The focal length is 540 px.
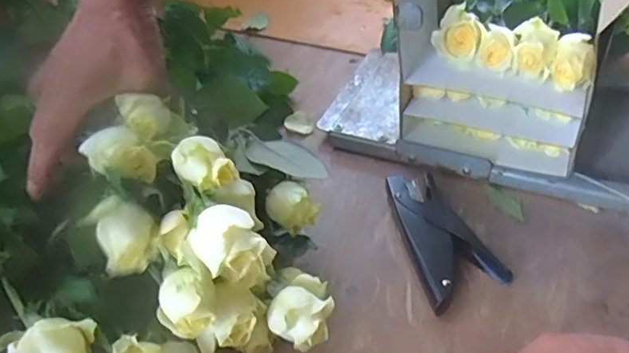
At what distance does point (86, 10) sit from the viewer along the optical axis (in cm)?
42.2

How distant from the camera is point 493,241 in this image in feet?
1.647

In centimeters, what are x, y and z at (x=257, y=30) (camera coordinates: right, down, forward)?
(-8.6, -22.4, 84.8)

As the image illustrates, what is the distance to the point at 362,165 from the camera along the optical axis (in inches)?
23.36

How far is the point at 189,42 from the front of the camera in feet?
1.943

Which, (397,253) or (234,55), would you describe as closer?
(397,253)

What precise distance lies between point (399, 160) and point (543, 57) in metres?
0.178

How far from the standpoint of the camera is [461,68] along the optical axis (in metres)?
0.524

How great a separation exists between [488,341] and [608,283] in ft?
0.412

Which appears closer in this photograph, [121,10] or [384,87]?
[121,10]

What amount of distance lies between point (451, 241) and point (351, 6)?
53.6 cm

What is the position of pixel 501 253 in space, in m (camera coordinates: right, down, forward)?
(0.175, 0.072, 0.488)

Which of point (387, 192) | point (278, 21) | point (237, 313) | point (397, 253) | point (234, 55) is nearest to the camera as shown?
point (237, 313)

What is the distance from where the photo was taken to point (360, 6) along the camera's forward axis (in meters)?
0.888

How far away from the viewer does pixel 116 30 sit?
415 millimetres

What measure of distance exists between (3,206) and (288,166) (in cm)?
23.1

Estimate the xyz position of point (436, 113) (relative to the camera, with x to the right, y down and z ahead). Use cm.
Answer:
(12.9, -6.6, 56.1)

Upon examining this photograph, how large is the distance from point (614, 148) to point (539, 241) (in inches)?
6.45

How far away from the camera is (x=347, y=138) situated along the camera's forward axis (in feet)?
1.978

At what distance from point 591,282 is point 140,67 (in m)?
0.412

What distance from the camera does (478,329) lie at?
0.432 m

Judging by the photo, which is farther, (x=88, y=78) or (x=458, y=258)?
(x=458, y=258)

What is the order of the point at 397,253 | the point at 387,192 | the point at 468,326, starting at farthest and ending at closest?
the point at 387,192, the point at 397,253, the point at 468,326
